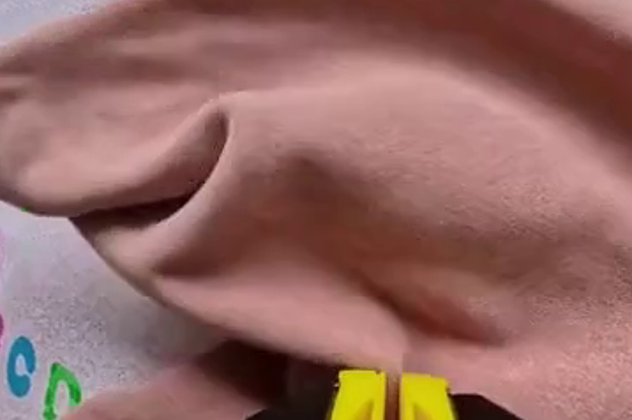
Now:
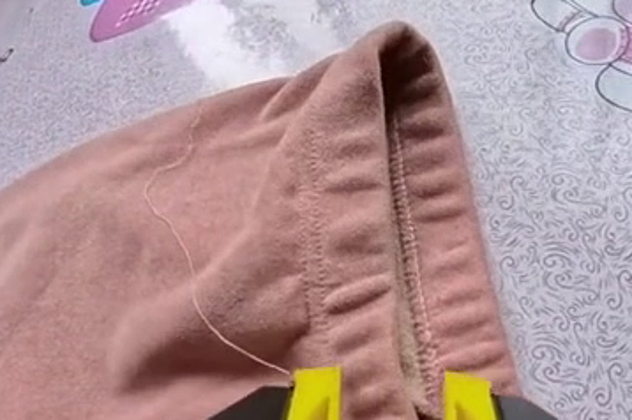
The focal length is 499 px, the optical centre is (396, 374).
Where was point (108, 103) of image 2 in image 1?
out of view
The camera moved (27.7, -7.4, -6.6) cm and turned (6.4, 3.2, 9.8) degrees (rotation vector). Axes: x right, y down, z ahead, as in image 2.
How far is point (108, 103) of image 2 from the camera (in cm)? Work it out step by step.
Same point in image 1: out of view, so can't triangulate
Estimated depth ≈ 48.9 cm
